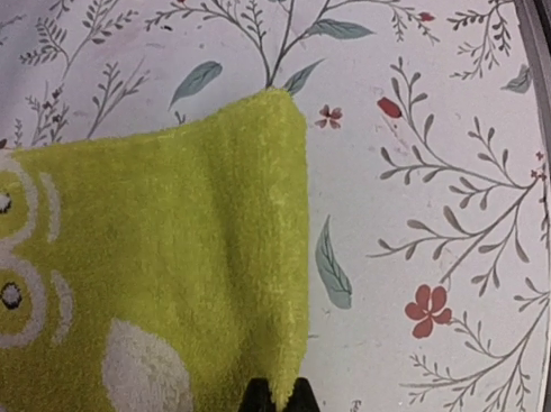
Point (228, 369) is at a depth of 9.9cm.
Looking through the camera, point (435, 200) is about 13.6cm away.
The straight-line distance between point (436, 239) and point (435, 200) is 1.5cm.
Of point (525, 121) and point (373, 404), the one farther from the camera is point (525, 121).
The distance from the camera to point (397, 52) minus the distance to point (436, 239) comes out to 2.2cm.
The z-distance from the camera to point (61, 168) is 12.0cm.
The distance of point (373, 404) from point (397, 52) is about 14.3cm.
The estimated distance from point (525, 121) to point (61, 168) is 19.4cm.
